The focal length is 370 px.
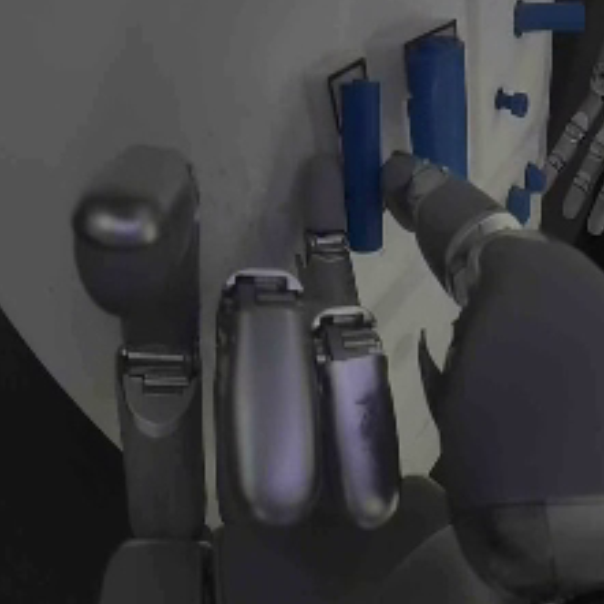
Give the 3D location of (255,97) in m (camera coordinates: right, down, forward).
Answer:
(-0.020, -0.061, 0.132)

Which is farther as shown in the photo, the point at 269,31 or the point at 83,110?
the point at 269,31

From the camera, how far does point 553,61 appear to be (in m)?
0.28

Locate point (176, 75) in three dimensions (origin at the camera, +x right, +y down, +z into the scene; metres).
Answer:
(-0.045, -0.059, 0.113)

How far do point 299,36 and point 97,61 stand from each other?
76 millimetres

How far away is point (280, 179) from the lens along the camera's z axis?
0.15 m

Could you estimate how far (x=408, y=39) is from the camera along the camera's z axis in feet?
0.53

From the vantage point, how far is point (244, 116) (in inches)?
5.23

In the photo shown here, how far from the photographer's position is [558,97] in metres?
0.31

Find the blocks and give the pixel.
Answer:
(364, 148)

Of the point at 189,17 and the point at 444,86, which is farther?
the point at 444,86

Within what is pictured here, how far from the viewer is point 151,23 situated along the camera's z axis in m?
0.10

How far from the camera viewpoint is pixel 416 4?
0.16 meters

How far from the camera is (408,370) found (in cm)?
26.7

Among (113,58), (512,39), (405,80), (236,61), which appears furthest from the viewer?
(512,39)

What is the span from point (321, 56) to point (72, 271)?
4.52 inches

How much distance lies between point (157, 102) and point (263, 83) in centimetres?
4.1

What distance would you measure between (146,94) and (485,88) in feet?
0.70
